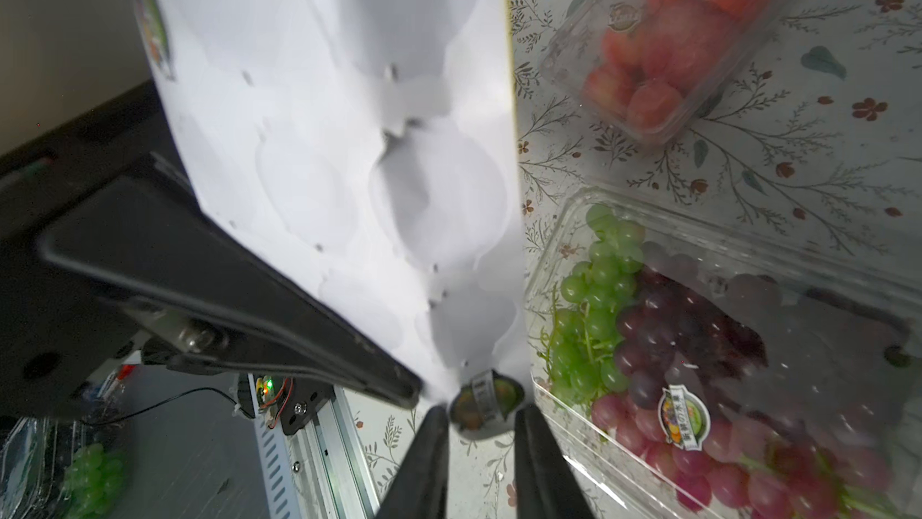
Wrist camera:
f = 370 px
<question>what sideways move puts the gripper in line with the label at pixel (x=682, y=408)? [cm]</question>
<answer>right 8.8cm</answer>
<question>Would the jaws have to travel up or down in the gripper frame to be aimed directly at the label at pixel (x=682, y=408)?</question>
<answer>down</answer>
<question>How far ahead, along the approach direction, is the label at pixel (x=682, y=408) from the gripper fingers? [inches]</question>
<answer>2.1in</answer>
